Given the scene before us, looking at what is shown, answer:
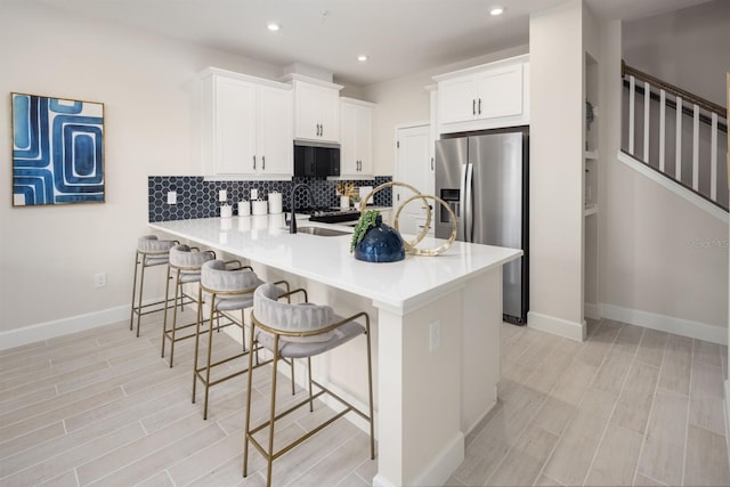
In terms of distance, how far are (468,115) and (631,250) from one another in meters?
1.93

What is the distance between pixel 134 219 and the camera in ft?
11.8

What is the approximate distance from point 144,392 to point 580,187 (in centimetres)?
341

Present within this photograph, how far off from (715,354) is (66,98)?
540 centimetres

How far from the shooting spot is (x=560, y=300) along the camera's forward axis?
10.5ft

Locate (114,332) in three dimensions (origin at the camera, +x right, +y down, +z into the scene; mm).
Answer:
(-2162, 768, 3309)

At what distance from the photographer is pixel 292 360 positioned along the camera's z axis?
221cm

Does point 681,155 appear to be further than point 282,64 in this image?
No

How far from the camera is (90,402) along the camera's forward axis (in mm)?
2260

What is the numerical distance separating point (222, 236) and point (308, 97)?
2421mm

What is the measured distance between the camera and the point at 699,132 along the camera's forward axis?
3.37 metres

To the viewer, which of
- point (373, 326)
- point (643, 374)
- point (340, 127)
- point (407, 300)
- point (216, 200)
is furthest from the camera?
point (340, 127)

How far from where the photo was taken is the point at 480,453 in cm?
180

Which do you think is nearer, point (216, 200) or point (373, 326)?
point (373, 326)

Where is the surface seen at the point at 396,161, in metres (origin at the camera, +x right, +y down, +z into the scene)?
(0.43, -1.12, 5.23)

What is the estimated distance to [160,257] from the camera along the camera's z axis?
338 centimetres

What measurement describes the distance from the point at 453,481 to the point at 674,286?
2798 mm

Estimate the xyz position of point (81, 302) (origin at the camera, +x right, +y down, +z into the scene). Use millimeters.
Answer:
(-2479, 519, 3352)

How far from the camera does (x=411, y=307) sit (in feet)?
4.40

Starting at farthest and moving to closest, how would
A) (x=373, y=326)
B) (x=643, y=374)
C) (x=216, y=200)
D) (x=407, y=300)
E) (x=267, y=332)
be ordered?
1. (x=216, y=200)
2. (x=643, y=374)
3. (x=373, y=326)
4. (x=267, y=332)
5. (x=407, y=300)

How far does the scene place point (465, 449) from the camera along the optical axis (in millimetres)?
1825

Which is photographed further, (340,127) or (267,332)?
(340,127)

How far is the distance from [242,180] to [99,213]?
139cm
